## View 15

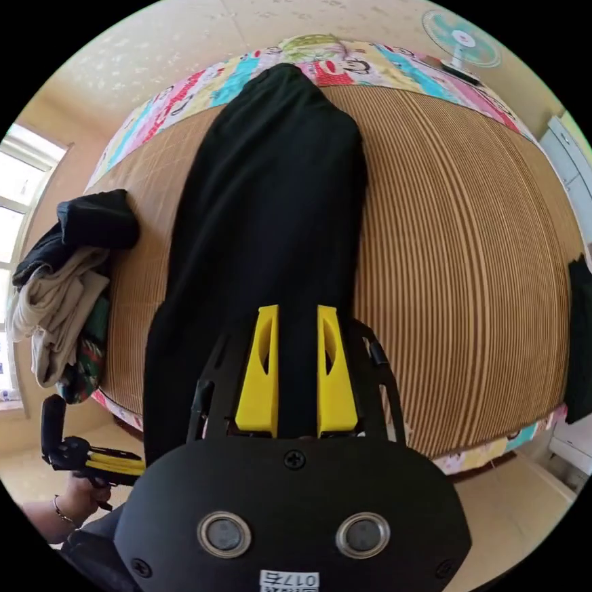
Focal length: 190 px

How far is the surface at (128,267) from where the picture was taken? 25.7 cm.
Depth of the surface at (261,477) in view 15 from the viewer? 3.6 cm.
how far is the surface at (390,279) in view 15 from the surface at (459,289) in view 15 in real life 9.1 cm.
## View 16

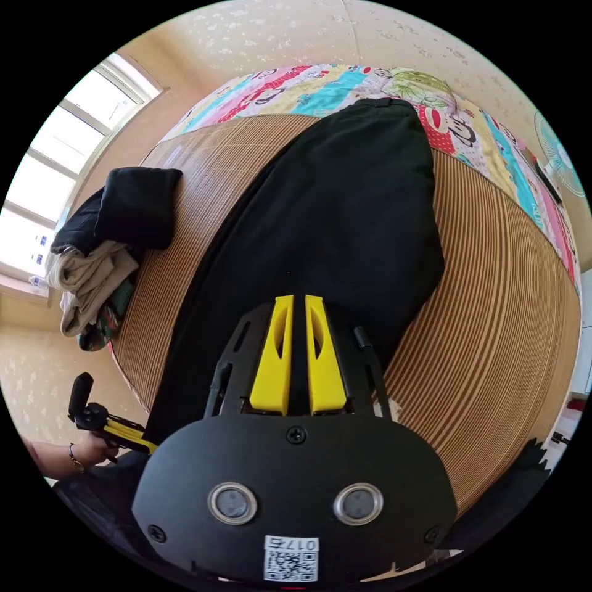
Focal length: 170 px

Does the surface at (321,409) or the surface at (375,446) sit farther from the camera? The surface at (321,409).
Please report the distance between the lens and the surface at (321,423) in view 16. 4.8 cm.
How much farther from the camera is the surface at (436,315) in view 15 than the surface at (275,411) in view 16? 11.5 cm.
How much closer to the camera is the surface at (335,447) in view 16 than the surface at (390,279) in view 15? 14.8 cm.
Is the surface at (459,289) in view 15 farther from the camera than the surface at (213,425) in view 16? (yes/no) Yes.
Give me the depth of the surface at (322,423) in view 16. 4.7 cm.
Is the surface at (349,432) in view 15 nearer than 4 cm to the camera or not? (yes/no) No.
